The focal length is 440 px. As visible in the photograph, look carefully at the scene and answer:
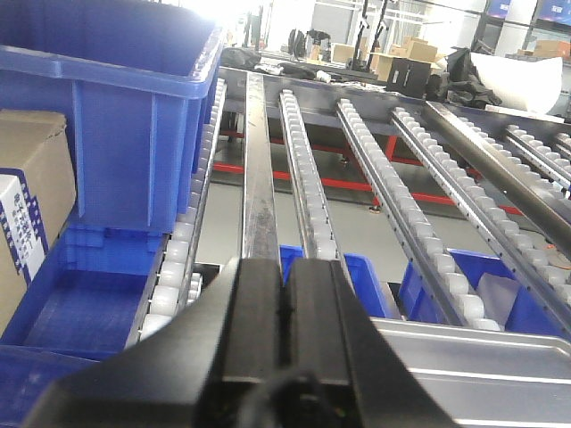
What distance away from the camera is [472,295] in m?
0.496

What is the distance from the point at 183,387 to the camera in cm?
6.5

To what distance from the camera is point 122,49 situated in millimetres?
781

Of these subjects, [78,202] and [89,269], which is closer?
[78,202]

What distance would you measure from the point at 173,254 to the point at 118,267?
0.735 m

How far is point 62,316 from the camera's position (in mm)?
1054

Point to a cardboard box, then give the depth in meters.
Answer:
(27, 197), 0.337 meters

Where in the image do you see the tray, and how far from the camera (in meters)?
(482, 366), 0.387 meters

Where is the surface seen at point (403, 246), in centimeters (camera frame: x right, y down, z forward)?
(18.3, 7.6, 63.0)

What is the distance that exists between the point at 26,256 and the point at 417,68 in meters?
1.342

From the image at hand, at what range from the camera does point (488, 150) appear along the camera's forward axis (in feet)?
2.870

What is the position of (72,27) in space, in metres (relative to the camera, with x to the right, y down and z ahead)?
(-0.347, -0.285, 0.756)

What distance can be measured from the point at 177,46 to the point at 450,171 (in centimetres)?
54.9

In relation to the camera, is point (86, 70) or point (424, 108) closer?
point (86, 70)

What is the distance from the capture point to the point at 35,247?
0.365 m

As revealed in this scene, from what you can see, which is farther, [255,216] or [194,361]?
[255,216]

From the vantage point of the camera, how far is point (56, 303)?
1078mm

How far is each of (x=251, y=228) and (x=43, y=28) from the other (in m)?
0.547

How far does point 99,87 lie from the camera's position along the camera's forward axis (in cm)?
38.4
